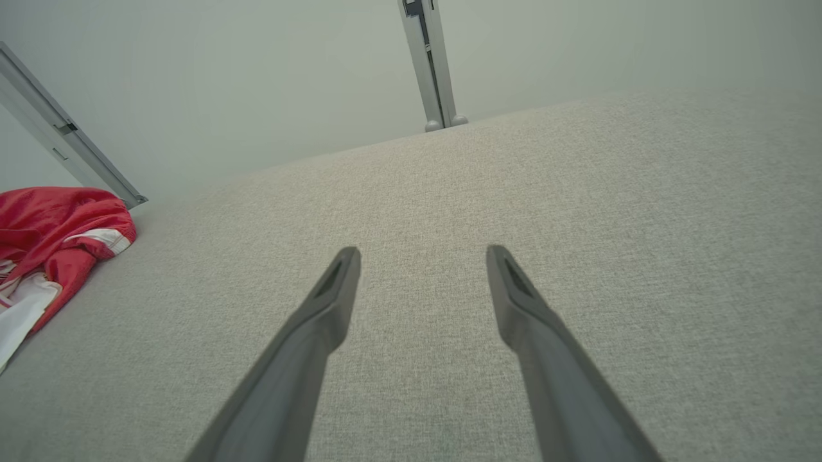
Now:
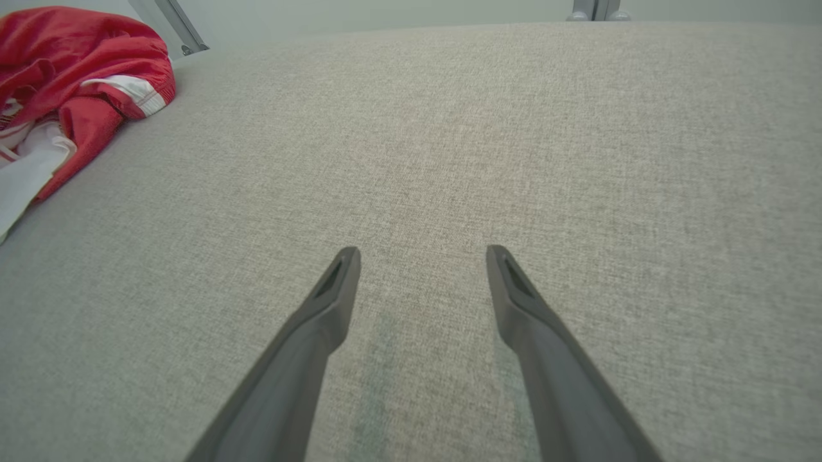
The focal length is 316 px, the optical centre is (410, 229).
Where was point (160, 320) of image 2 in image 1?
[161, 364]
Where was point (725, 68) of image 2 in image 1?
[466, 151]
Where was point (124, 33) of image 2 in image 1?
[91, 200]
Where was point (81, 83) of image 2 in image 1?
[63, 240]
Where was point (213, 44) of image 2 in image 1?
[151, 196]
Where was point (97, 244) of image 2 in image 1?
[98, 342]
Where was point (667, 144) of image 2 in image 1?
[431, 196]
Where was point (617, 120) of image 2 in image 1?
[410, 190]
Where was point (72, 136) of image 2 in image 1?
[57, 279]
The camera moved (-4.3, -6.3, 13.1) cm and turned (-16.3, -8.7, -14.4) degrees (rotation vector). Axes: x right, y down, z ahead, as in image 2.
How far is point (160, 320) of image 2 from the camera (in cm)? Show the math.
In image 1: (161, 364)
Lens distortion: small
Without the rotation = (161, 364) rotated by (16.3, 8.7, 14.4) degrees = (229, 210)
Parallax in y = 210 - 320 = -110 px
Pixels from centre = 210 - 229 = -19 px
Depth = (focal length · move down - pixels from centre · move ahead) / parallax = (316 · (-6.3) - (-19) · 13.1) / (-110) = (-1990.8 - (-248.9)) / (-110) = -1741.9 / (-110) = 15.8 cm
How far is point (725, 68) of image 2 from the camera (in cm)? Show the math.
In image 1: (466, 151)
Lens distortion: too large to triangulate
Estimated depth ≈ 18.3 cm
